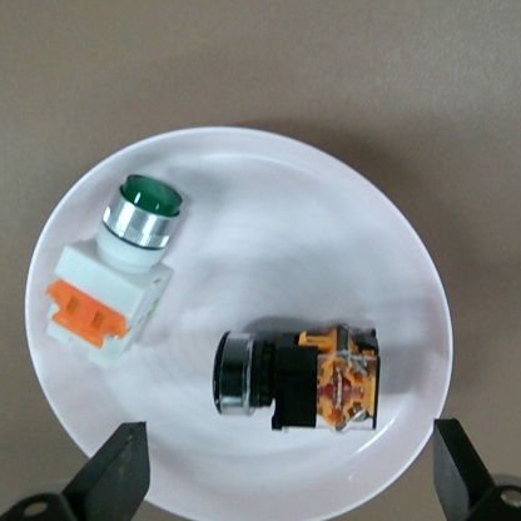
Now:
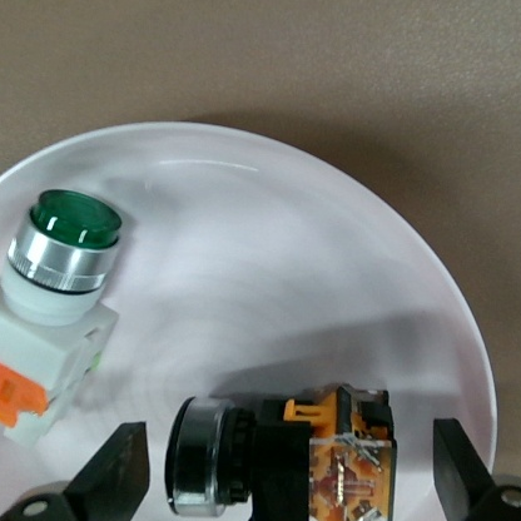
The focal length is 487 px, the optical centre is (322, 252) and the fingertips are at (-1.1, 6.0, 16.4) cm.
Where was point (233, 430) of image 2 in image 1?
[261, 353]
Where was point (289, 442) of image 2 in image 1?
[302, 357]
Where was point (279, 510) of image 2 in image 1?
[295, 408]
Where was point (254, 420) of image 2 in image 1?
[276, 348]
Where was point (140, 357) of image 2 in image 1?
[189, 303]
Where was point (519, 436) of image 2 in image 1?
[469, 366]
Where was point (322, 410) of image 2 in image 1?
[326, 339]
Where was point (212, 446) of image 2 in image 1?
[246, 364]
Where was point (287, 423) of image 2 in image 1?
[301, 347]
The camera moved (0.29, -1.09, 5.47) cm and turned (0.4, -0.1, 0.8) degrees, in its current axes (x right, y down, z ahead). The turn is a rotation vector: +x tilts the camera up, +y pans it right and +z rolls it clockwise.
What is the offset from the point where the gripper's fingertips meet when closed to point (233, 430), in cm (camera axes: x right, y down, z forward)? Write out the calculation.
In image 1: (261, 353)
Lens distortion: small
With the camera's turn undone = (261, 353) rotated by (-0.4, 0.1, -0.8) degrees = (263, 357)
Parallax in y = 357 - 430 = -73 px
Pixels from centre = 357 - 252 = 105 px
Depth = (focal length * move down - pixels from centre * move ahead) / parallax = (487 * (-1.09) - 105 * 5.47) / (-73) = (-530.83 - 574.35) / (-73) = -1105.18 / (-73) = 15.1 cm
Right of the camera = (x - centre x) * depth / focal length = (233 - 322) * 15.1 / 487 = -2.8 cm
Down from the camera = (y - centre y) * depth / focal length = (430 - 252) * 15.1 / 487 = 5.5 cm
Offset = (right, down, depth) - fingertips = (-2.8, 5.5, 15.1) - (-1.1, 6.0, 16.4) = (-1.7, -0.5, -1.3) cm
If I closed now, would that point be between the fingertips? yes
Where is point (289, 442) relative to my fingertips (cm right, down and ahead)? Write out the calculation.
In image 1: (302, 357)
Lens distortion: small
With the camera's turn undone = (302, 357) rotated by (-0.4, 0.1, -0.8) degrees = (304, 361)
Parallax in y = 361 - 442 = -81 px
Pixels from centre = 361 - 252 = 109 px
Depth = (focal length * move down - pixels from centre * move ahead) / parallax = (487 * (-1.09) - 109 * 5.47) / (-81) = (-530.83 - 596.23) / (-81) = -1127.06 / (-81) = 13.9 cm
Right of the camera = (x - centre x) * depth / focal length = (289 - 322) * 13.9 / 487 = -0.9 cm
Down from the camera = (y - centre y) * depth / focal length = (442 - 252) * 13.9 / 487 = 5.4 cm
Offset = (right, down, depth) - fingertips = (-0.9, 5.4, 13.9) - (-1.1, 6.0, 16.4) = (0.2, -0.6, -2.5) cm
If I closed now, would that point be between the fingertips? yes
